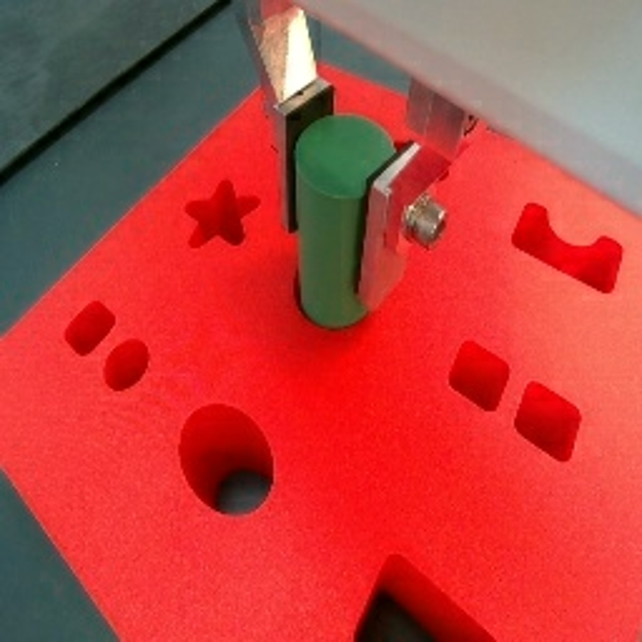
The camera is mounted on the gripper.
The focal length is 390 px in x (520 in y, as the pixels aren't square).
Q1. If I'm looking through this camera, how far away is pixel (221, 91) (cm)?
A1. 33.9

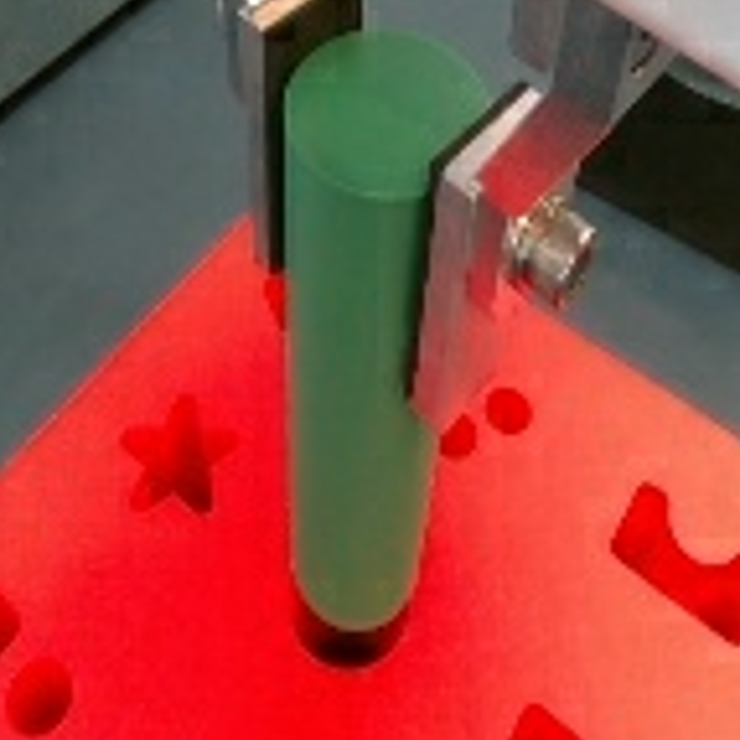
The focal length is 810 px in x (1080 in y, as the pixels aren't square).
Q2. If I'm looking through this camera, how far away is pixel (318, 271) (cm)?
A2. 13.0

